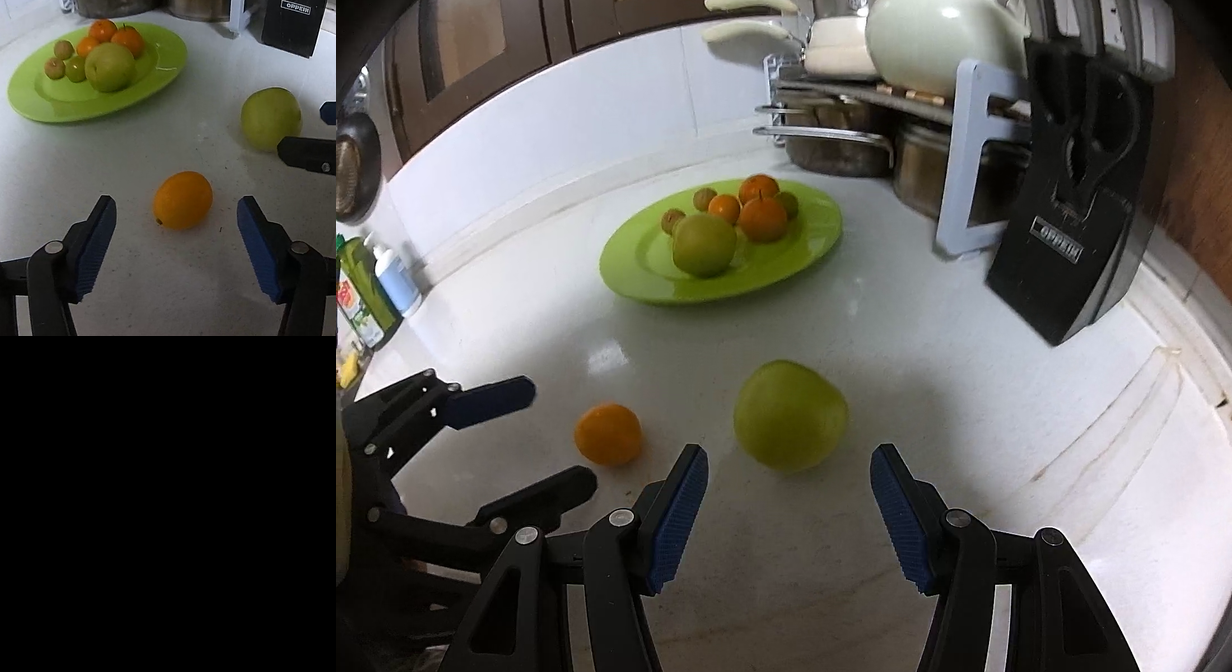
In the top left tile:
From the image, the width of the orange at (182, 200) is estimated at 3.3 centimetres.
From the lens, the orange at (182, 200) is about 13.2 centimetres away.
